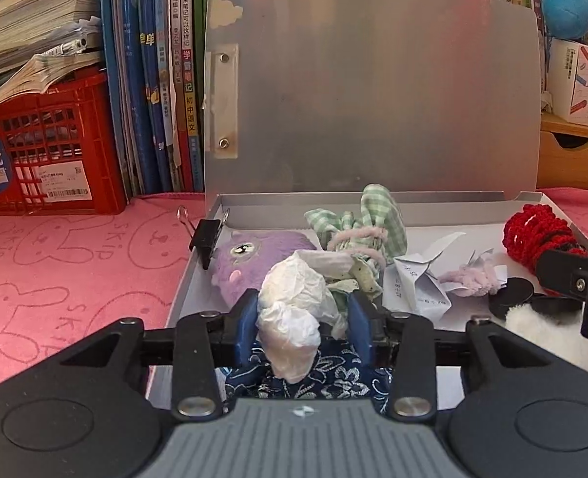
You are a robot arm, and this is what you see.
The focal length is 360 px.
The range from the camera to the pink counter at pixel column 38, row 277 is 9.7 inches.
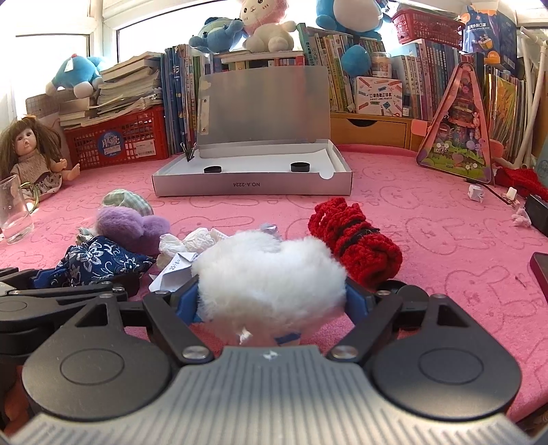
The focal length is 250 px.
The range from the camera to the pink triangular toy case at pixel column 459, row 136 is 15.9 inches.
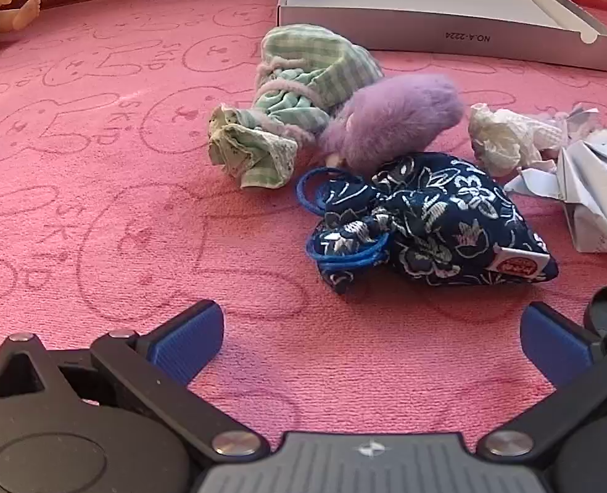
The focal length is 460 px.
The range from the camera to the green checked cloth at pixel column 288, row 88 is 8.1 inches.
